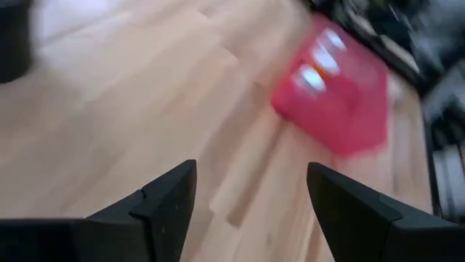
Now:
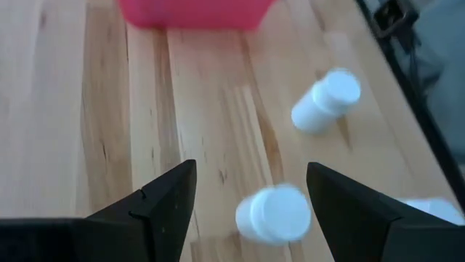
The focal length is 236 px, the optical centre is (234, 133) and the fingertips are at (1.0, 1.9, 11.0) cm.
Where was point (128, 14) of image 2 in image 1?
[274, 97]
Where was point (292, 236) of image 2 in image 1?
out of view
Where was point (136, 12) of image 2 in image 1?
[280, 100]
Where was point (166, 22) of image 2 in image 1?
[293, 116]
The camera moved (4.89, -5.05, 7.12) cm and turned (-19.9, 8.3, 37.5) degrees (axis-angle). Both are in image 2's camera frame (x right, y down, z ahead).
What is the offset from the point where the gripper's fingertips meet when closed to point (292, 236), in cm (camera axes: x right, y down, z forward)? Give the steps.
In image 1: out of view, so can't triangulate
Depth: about 15.5 cm
Right of the camera: about 3.9 cm
Down from the camera: about 6.9 cm
Offset = (right, down, depth) - fingertips = (3.9, 6.9, 15.5) - (1.0, 1.9, 11.0) = (2.9, 5.0, 4.5) cm
If I closed now, would that point be between the fingertips? no
